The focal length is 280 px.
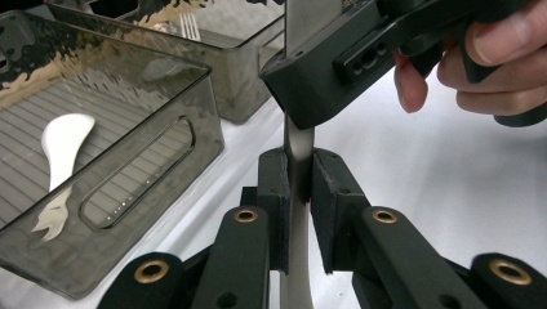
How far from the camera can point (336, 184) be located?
0.077 metres

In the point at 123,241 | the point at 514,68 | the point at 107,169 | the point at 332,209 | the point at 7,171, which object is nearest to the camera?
the point at 332,209

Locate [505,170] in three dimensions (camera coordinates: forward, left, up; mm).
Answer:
(225, -188, -13)

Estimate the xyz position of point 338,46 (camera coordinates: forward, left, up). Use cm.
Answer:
(7.9, -1.8, 3.1)

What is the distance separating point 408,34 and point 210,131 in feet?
0.531

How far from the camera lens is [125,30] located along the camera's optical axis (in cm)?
25.7

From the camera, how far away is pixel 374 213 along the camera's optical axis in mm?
69

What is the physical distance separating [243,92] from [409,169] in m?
0.155

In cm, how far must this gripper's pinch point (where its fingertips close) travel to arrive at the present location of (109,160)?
10.0

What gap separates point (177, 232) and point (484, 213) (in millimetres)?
219

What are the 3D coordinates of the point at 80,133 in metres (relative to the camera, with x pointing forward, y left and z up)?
(0.250, 0.174, 0.019)

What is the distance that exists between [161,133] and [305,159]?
112 millimetres

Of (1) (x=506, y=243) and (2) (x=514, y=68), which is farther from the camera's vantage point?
(1) (x=506, y=243)

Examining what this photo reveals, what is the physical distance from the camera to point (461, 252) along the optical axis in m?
0.181

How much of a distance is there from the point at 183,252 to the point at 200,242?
12 millimetres

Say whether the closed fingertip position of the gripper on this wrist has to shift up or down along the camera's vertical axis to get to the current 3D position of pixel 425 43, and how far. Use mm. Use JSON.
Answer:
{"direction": "up", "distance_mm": 44}

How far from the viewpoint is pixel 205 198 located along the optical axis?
0.699ft

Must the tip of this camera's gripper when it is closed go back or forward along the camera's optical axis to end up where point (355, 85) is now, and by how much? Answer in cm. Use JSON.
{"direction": "back", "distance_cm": 2.5}

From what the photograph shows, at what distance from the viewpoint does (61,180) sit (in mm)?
223

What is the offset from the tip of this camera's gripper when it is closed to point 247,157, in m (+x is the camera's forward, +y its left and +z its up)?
(0.128, 0.033, 0.005)

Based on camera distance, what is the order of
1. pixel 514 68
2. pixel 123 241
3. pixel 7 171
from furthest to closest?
pixel 7 171
pixel 123 241
pixel 514 68

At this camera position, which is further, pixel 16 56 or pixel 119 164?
pixel 16 56

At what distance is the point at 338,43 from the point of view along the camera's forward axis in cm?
7.9

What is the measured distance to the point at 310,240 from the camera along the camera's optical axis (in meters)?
0.189

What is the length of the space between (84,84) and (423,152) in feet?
1.202

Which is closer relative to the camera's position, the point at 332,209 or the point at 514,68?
the point at 332,209

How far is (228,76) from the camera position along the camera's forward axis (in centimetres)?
22.9
